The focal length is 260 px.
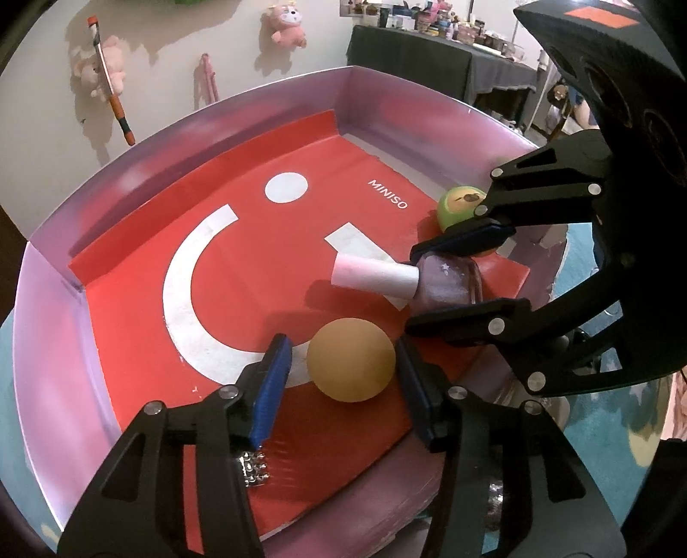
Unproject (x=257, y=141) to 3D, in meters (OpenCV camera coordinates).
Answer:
(-0.064, -0.102, 0.179)

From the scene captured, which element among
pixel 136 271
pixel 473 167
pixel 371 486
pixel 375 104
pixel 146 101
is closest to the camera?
pixel 371 486

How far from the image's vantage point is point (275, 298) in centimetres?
14.0

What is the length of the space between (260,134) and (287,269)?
0.113 meters

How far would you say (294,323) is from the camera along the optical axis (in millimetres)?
133

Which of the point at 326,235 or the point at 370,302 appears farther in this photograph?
the point at 326,235

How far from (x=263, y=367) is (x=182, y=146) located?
0.522 feet

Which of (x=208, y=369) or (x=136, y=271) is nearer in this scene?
(x=208, y=369)

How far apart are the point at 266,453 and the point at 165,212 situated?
167 mm

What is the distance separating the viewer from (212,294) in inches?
5.49

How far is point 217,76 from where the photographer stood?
2.503 feet

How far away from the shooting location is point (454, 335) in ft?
0.342

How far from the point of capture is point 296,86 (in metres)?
0.175

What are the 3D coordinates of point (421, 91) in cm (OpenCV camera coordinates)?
(6.4, -14.5, 16.7)

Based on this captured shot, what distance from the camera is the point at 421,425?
7.0 centimetres

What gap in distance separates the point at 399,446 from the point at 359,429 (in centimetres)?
2.0

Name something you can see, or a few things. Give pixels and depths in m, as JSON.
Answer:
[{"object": "pink cardboard box", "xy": [275, 107], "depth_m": 0.176}, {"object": "red paper liner", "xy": [241, 240], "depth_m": 0.160}, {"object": "orange egg-shaped sponge", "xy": [350, 365], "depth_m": 0.100}]

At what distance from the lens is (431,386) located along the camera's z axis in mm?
77
